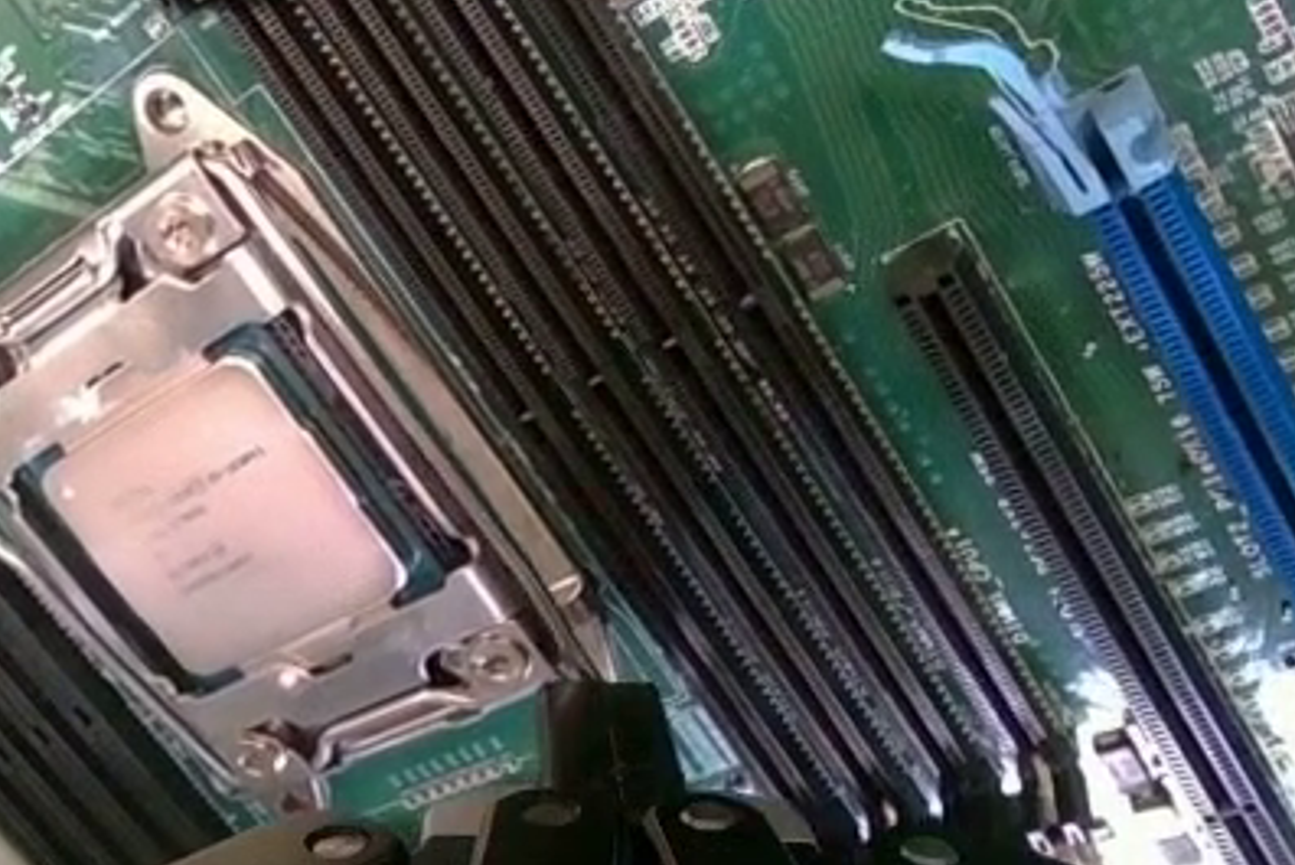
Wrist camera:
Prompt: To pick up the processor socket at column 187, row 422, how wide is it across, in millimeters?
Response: ~82 mm

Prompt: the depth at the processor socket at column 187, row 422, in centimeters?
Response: ~17 cm

